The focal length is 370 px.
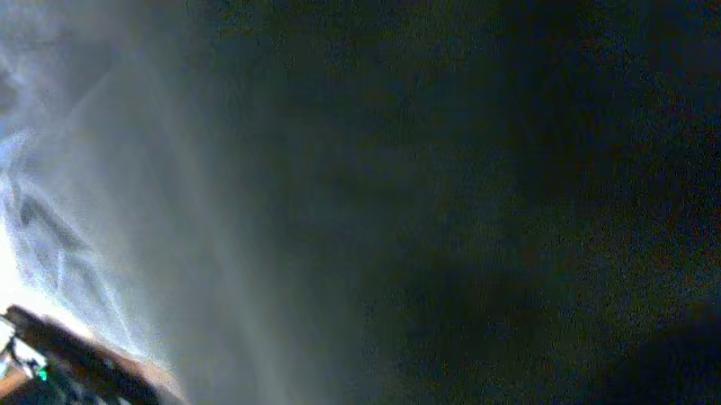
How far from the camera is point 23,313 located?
0.444 meters

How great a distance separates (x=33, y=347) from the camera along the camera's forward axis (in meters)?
0.404

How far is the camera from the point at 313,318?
168mm

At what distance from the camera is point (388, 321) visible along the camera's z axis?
0.479 ft

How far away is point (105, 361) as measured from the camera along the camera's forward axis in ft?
1.201

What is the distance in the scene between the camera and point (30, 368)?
1.265 ft
